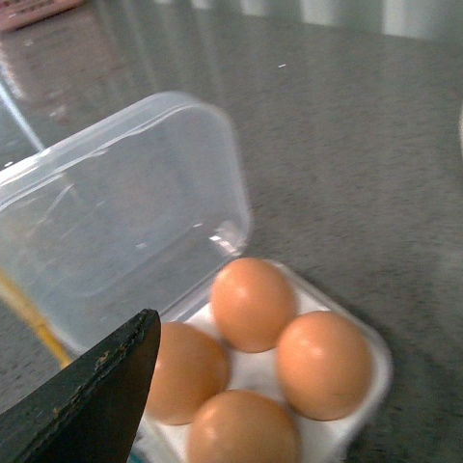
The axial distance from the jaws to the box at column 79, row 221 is 3.4 inches.
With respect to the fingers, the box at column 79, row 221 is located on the left.
